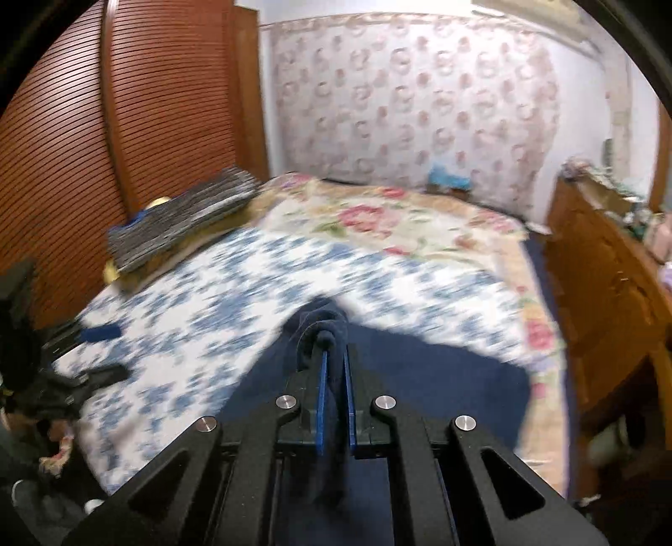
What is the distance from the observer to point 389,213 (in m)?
1.12

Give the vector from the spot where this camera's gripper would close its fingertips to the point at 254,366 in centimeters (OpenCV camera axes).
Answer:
(-7.6, 3.7, 9.6)

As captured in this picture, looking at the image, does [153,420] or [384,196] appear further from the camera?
[384,196]

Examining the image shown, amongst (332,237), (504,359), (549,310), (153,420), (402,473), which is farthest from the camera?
(332,237)

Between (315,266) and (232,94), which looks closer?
(315,266)

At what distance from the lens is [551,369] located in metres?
0.47

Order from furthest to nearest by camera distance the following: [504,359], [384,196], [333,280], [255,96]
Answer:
[255,96] → [384,196] → [333,280] → [504,359]

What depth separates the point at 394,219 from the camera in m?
1.07

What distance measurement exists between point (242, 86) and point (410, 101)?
115.4 cm

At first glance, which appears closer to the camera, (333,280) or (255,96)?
(333,280)

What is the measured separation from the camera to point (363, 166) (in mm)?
1933

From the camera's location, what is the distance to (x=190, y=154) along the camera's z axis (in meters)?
0.93

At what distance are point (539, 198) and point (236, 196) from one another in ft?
6.68

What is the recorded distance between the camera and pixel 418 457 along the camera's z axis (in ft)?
0.17

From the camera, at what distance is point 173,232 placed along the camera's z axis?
35.3cm

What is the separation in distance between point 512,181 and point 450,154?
0.50 meters

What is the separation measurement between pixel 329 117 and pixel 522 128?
57.83 inches

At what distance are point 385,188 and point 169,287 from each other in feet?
4.03

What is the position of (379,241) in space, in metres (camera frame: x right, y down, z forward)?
(0.155, -0.164, 0.929)

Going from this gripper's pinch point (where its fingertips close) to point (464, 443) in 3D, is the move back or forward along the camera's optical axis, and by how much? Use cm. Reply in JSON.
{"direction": "back", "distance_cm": 7.3}

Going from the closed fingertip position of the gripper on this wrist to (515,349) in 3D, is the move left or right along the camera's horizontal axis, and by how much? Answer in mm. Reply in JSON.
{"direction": "right", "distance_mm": 197}

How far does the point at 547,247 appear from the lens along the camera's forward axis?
1469 mm

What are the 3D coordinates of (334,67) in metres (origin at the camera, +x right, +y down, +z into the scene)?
(-0.009, -1.664, 1.477)

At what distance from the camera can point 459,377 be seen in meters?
0.20

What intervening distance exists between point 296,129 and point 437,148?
3.825 feet

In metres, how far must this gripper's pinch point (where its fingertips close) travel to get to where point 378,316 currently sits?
0.16

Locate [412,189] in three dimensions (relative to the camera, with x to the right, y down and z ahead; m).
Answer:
(0.595, -0.761, 1.891)
